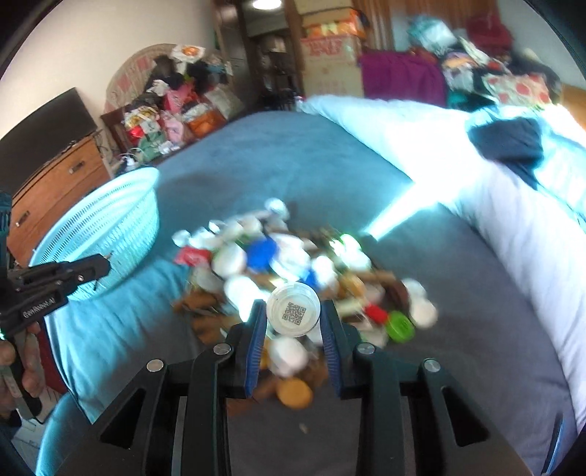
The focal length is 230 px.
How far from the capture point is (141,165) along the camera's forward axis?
119.4cm

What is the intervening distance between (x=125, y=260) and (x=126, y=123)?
4.930 feet

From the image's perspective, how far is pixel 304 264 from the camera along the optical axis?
241mm

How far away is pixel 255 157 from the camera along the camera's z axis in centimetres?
61.4

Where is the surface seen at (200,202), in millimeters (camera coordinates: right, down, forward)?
(-198, -97, 455)

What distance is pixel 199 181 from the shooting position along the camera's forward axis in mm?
542

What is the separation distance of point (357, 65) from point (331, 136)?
97.7cm

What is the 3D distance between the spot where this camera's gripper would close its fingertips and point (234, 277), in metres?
0.114

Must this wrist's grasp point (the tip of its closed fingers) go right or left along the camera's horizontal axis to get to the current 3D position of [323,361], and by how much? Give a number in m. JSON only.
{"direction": "right", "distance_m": 0.028}

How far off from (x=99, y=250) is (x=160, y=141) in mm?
1506

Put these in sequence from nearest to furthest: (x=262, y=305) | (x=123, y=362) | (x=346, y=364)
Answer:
(x=346, y=364) → (x=262, y=305) → (x=123, y=362)

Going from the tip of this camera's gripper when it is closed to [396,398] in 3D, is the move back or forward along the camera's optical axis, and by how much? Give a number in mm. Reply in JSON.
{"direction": "back", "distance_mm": 81}

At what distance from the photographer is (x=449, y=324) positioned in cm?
19.3

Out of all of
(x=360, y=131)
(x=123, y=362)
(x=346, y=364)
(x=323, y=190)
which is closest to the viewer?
(x=346, y=364)

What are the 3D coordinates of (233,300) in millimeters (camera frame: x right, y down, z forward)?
(-57, 52, 210)

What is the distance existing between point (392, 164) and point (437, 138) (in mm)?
147

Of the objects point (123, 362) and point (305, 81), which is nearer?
point (123, 362)

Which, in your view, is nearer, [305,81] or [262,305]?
[262,305]

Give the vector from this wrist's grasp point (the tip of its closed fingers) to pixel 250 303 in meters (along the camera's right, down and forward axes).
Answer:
(-0.040, 0.017, 0.077)

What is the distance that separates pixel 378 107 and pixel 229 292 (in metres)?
0.748

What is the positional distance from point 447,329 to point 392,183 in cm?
32.0

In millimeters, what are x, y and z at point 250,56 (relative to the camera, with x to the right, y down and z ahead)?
(-495, -2326, 1967)

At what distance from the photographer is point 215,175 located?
0.559 meters

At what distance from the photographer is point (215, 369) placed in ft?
0.204

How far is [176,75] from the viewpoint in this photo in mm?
1214

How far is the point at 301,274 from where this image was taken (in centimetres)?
23.2

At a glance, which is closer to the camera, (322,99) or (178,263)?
(178,263)
